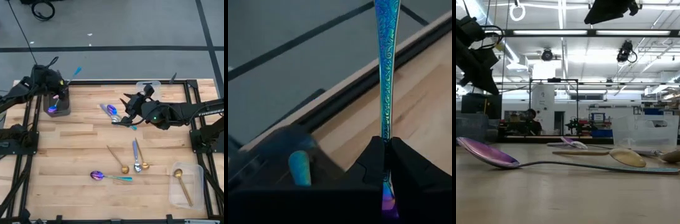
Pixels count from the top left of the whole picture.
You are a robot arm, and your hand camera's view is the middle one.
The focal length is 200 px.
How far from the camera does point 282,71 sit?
4.730 feet

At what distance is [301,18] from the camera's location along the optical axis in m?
1.704

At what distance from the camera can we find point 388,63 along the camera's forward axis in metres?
0.097

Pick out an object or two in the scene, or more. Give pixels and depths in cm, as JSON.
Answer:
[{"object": "teal handle", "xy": [387, 56], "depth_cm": 9.7}]

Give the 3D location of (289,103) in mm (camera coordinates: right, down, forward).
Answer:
(-303, -52, 1311)

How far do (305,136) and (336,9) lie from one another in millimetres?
1765

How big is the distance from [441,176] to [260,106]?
53.19 inches

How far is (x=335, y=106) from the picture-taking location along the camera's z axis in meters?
0.281

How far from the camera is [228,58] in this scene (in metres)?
1.489

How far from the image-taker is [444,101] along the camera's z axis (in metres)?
0.297

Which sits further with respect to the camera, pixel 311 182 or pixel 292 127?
pixel 292 127

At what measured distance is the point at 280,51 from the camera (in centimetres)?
154.8

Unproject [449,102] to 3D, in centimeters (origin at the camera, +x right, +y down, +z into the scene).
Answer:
(17.2, -1.5, 29.6)

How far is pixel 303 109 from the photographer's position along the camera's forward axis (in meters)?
0.288

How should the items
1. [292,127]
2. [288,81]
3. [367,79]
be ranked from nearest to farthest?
[292,127] → [367,79] → [288,81]

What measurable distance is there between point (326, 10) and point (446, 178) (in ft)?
6.307

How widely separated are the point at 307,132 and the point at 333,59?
1.280m
